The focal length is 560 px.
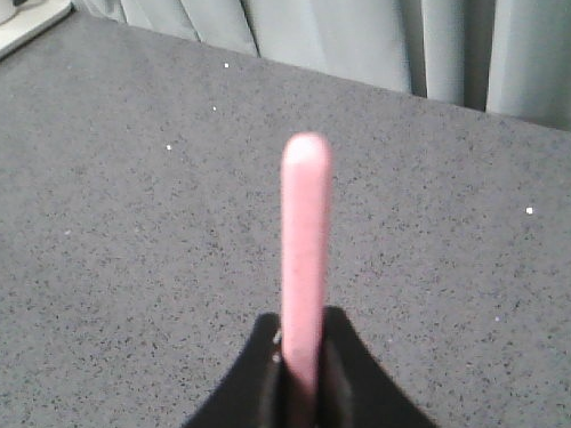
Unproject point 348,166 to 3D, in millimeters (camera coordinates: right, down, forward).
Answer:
(58, -44, 513)

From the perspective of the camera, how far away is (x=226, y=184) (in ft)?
1.729

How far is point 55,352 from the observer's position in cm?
43.8

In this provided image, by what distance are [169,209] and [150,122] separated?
0.141m

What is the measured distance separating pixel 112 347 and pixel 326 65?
35.9 cm

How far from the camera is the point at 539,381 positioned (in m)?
0.355

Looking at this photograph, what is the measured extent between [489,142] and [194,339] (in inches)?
12.00

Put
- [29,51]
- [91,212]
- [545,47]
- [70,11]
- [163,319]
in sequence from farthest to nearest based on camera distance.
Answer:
[70,11] → [29,51] → [91,212] → [545,47] → [163,319]

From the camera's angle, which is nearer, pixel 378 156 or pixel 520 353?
pixel 520 353

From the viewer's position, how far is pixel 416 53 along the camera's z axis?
547mm

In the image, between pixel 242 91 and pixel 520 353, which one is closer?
pixel 520 353

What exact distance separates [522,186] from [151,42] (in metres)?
0.498

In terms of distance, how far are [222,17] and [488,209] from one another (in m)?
0.375

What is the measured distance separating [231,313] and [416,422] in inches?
14.41

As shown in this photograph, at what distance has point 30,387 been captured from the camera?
422 millimetres

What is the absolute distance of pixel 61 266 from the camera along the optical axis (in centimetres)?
49.6

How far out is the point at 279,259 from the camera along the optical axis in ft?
1.498

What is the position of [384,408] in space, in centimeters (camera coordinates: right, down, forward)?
(1.3, 2.6, 7.7)

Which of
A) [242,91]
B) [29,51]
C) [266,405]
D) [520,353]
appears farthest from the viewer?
[29,51]

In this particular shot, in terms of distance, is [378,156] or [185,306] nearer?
[185,306]

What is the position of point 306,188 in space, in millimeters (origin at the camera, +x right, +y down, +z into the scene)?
(3, -4, 82)

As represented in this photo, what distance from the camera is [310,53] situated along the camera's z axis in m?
0.610

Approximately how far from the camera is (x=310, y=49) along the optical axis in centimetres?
60.6
